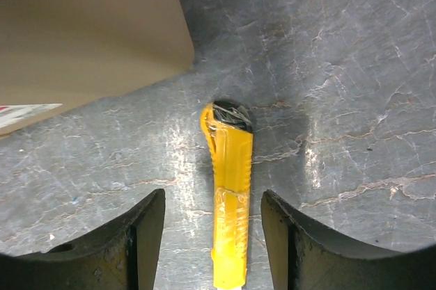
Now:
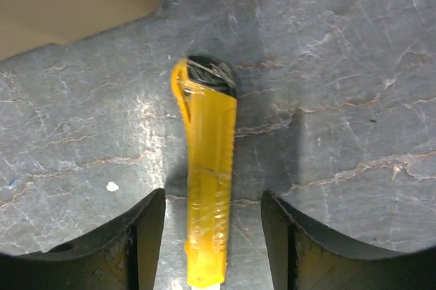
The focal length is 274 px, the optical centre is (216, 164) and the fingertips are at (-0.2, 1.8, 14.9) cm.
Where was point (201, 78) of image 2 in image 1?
[224, 118]
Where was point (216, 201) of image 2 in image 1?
[237, 216]
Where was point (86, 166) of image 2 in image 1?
[133, 186]
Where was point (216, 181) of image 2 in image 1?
[237, 200]
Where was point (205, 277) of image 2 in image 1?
[228, 280]
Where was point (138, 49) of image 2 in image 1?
[174, 95]
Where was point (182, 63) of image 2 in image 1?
[209, 107]
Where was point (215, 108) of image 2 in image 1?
[235, 142]
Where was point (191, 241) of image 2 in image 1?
[217, 249]
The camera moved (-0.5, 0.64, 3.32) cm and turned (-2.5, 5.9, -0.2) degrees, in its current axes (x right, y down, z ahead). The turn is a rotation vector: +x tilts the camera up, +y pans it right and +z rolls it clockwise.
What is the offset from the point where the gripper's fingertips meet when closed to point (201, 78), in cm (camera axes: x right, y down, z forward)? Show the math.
Same point in image 1: (224, 118)
Lens distortion: small
Without the rotation = (224, 118) rotated by (2.5, -5.9, 0.2) degrees = (196, 105)
Disparity in y = 105 - 78 = 27 px
Pixels from centre = 105 - 164 = -59 px
Depth = (focal length × move down - pixels from centre × move ahead) / disparity = (274 × 0.64 - (-59) × 3.32) / 27 = (175.36 - (-195.88)) / 27 = 371.24 / 27 = 13.7 cm
Right of the camera = (x - centre x) × depth / focal length = (201 - 216) × 13.7 / 274 = -0.8 cm
Down from the camera = (y - centre y) × depth / focal length = (78 - 164) × 13.7 / 274 = -4.3 cm
Offset = (right, down, depth) - fingertips = (-0.8, -4.3, 13.7) - (-0.2, 1.8, 14.9) = (-0.6, -6.1, -1.2) cm
Is that point where the fingertips would close? no
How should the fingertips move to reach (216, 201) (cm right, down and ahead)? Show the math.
Same point in image 1: (237, 216)
Lens distortion: small
Without the rotation = (237, 216) rotated by (2.5, -5.9, 0.2) degrees = (209, 204)
Disparity in x = 209 - 216 = -7 px, too small to triangulate
Depth by eye ≈ 14.4 cm
Right of the camera = (x - centre x) × depth / focal length = (216 - 216) × 14.4 / 274 = 0.0 cm
Down from the camera = (y - centre y) × depth / focal length = (201 - 164) × 14.4 / 274 = 1.9 cm
Offset = (right, down, depth) - fingertips = (0.0, 1.9, 14.4) - (-0.2, 1.8, 14.9) = (0.2, 0.1, -0.5) cm
Is that point where the fingertips would close? yes
